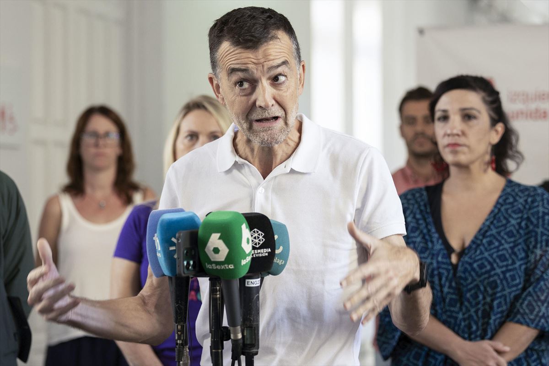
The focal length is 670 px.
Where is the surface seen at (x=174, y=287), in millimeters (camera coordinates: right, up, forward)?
(-180, -188, 1218)

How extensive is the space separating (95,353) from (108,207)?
73 centimetres

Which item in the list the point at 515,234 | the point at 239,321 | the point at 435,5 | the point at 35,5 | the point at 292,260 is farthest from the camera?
the point at 435,5

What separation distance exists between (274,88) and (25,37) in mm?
2793

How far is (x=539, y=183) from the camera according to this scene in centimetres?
300

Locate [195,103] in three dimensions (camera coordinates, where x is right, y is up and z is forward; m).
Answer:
(-0.31, 0.31, 2.65)

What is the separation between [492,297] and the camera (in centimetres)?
244

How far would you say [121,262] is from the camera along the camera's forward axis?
2.31 meters

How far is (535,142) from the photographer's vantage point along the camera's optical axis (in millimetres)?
3033

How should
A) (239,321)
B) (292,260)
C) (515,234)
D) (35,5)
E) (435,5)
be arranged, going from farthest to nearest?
1. (435,5)
2. (35,5)
3. (515,234)
4. (292,260)
5. (239,321)

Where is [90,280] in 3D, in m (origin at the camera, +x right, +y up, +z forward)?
(-0.86, -0.45, 3.15)

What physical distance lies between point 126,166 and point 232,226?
8.00ft

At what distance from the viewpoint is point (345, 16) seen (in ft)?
15.2

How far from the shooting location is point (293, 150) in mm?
1594

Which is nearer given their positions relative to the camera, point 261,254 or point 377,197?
point 261,254

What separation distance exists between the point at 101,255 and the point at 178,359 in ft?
6.83

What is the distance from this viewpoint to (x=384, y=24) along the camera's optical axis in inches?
192

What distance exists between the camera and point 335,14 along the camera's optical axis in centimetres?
448

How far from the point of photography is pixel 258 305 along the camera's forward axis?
1186mm

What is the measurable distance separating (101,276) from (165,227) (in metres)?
2.08

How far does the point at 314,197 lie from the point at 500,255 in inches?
47.9

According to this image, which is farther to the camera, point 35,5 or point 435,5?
point 435,5
